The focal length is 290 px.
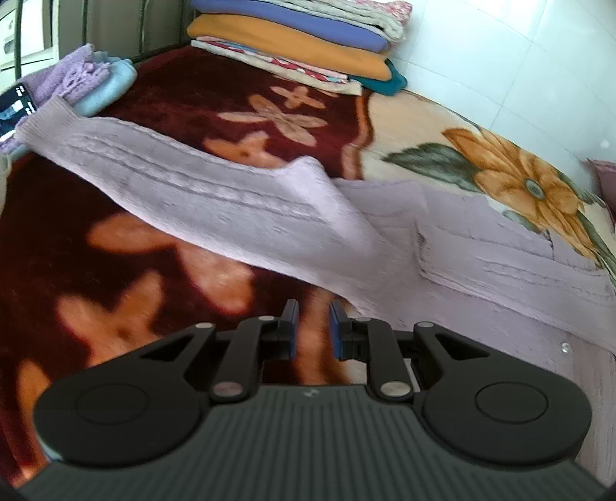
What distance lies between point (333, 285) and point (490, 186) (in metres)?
0.451

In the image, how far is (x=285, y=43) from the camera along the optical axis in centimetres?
48.7

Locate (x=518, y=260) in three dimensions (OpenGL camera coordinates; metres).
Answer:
(0.254, -0.029, -0.285)

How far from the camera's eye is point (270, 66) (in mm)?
509

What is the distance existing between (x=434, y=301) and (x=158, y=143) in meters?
0.311

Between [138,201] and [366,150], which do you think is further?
[366,150]

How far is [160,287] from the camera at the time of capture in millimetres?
176

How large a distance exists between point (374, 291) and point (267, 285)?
8.0 cm

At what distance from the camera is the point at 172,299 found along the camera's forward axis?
0.569ft

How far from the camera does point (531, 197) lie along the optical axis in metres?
0.498

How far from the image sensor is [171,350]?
0.252 feet

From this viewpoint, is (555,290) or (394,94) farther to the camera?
(394,94)

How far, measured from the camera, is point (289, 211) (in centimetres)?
25.7

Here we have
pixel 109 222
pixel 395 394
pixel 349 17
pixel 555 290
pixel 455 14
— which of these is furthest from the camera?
pixel 455 14

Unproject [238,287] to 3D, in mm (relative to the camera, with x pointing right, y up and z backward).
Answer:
(-52, -36, -196)

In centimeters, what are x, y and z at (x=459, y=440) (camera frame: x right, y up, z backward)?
(2.8, -3.9, -3.9)

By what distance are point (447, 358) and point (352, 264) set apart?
15.9cm

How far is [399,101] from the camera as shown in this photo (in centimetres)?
57.2

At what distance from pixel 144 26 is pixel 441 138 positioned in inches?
26.79

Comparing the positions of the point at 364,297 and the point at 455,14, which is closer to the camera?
the point at 364,297

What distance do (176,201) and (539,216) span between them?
63.7cm

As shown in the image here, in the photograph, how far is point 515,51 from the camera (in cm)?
54.2

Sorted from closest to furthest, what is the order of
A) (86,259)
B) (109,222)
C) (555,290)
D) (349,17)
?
(86,259) → (109,222) → (555,290) → (349,17)
